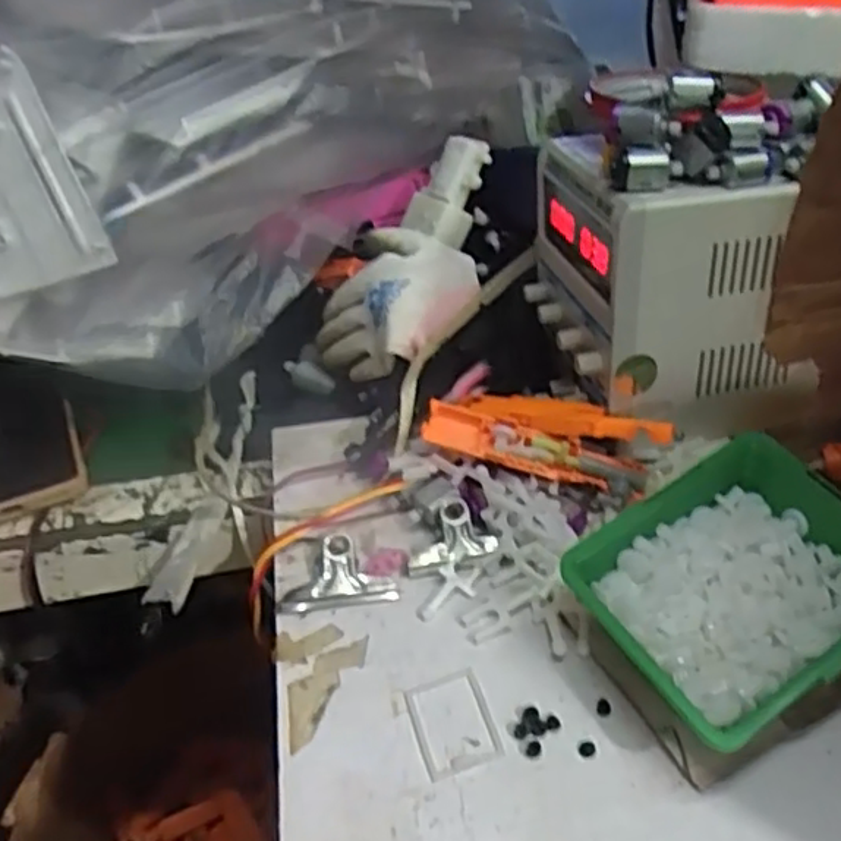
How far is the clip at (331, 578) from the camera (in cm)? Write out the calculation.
Edge pixels: (277, 602), (398, 586)
Actual size ≈ 6.0 cm
Size in the image = √((398 - 277)² + (602 - 586)²) = 122 px
Focal length ≈ 830 px
Depth = focal length · actual size / size in the image = 830 · 6.0 / 122 = 40.8 cm
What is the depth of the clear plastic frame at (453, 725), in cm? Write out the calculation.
Edge pixels: (435, 681), (468, 769)
Actual size ≈ 4.0 cm
Size in the image = √((468 - 435)² + (769 - 681)²) = 94 px
Depth = focal length · actual size / size in the image = 830 · 4.0 / 94 = 35.3 cm
